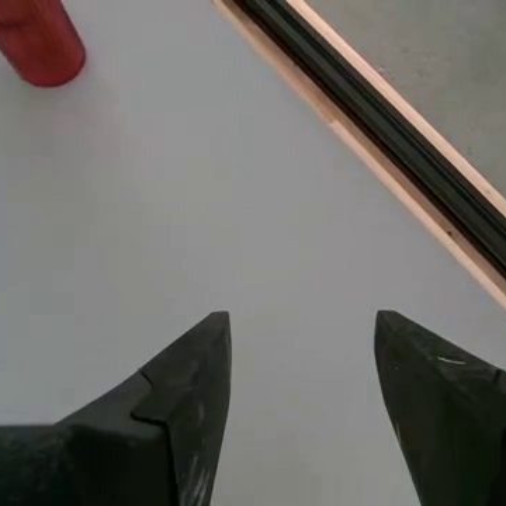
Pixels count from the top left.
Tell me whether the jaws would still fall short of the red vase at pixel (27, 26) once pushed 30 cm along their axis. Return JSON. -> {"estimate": false}
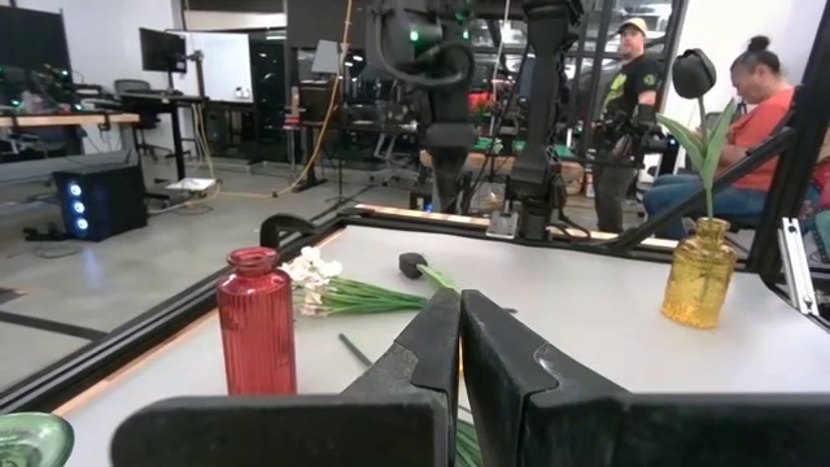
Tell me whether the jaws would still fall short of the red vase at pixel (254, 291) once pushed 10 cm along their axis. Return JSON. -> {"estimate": true}
